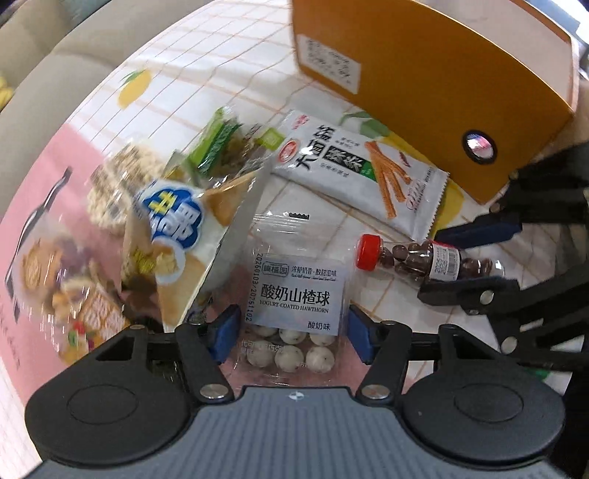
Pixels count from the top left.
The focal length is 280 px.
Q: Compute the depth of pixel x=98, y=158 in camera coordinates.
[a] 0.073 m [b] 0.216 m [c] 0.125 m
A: b
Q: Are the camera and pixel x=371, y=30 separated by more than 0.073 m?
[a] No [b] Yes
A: b
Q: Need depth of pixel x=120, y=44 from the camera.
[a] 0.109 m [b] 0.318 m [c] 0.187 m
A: b
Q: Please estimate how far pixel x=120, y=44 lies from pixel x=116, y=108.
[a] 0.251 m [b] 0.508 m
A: a
